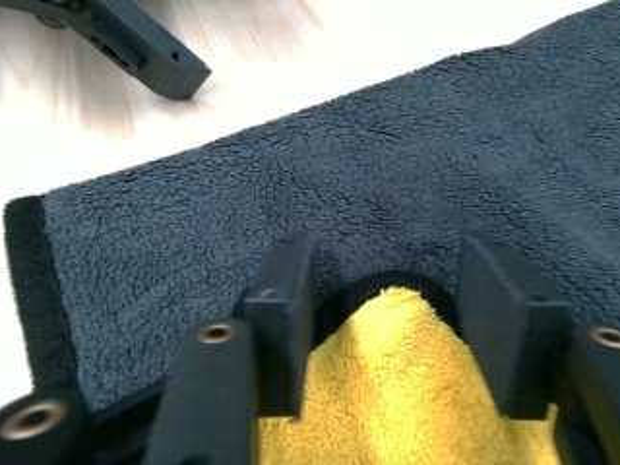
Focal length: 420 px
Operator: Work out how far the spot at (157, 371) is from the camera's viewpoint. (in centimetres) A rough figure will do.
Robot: 9 centimetres
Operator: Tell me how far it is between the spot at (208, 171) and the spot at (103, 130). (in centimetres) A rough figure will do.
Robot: 6 centimetres
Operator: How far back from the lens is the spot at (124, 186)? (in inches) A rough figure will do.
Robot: 5 inches
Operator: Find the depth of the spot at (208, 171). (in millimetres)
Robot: 126 millimetres
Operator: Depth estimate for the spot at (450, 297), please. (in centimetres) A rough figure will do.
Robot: 9 centimetres
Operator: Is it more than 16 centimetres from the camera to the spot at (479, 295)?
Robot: No
